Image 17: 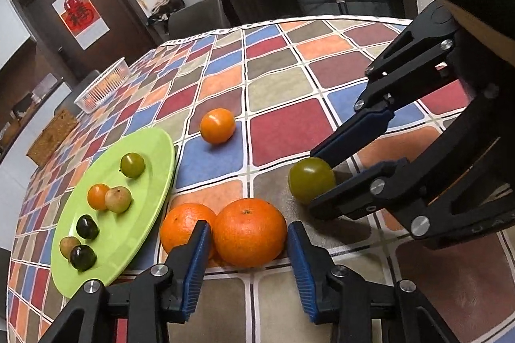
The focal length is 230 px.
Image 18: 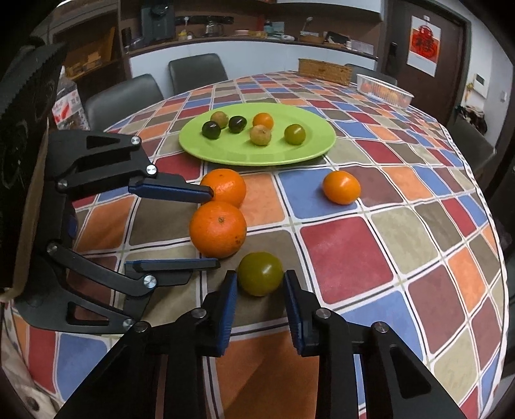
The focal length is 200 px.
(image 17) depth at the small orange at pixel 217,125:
8 inches
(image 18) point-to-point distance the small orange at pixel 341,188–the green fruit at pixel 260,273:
4 inches
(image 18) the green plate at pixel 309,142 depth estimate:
9 inches
